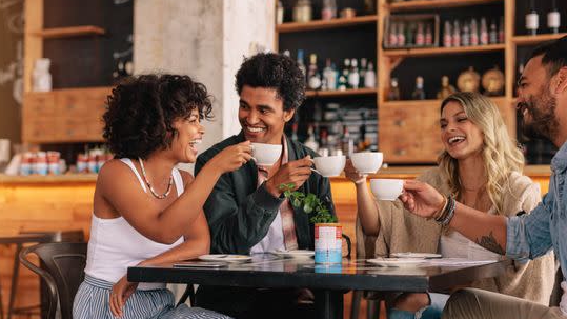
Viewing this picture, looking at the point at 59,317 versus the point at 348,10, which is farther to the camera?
the point at 348,10

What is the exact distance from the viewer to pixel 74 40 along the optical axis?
7764 millimetres

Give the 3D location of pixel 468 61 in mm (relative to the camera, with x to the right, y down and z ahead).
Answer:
(1528, -807, 6763)

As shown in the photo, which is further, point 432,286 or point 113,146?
point 113,146

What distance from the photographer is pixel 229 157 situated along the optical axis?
220cm

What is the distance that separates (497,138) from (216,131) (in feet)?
6.63

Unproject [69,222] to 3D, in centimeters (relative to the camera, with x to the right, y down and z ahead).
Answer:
(-133, 39, 509)

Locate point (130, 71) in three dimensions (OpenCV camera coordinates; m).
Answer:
(-1.35, -0.78, 7.26)

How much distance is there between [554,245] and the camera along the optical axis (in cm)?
192

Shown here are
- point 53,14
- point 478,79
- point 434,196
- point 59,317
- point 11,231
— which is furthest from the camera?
point 53,14

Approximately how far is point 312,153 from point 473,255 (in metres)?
0.77

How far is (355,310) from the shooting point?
13.4 ft

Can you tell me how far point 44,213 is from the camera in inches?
204

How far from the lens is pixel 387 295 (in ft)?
8.35

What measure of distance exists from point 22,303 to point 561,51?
4240 mm

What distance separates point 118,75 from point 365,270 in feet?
19.4

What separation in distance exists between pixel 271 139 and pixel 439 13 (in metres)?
4.31

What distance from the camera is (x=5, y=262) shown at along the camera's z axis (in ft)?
17.4

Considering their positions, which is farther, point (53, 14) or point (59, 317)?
point (53, 14)

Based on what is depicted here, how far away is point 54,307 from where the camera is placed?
2.49 meters

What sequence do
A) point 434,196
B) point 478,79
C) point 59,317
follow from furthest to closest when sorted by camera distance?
point 478,79, point 59,317, point 434,196

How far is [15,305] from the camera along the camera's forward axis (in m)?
5.23

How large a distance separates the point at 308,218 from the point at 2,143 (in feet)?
15.2
